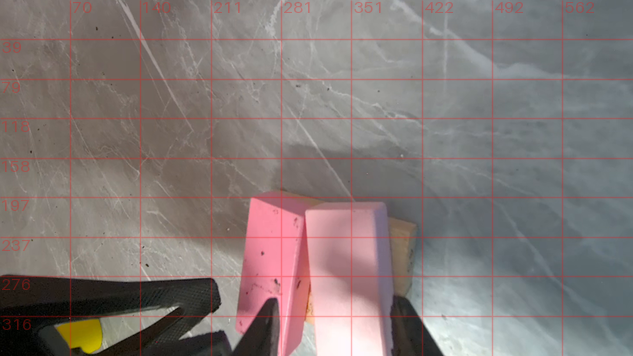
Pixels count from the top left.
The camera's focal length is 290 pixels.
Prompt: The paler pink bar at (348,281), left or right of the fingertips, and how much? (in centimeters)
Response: 0.6 right

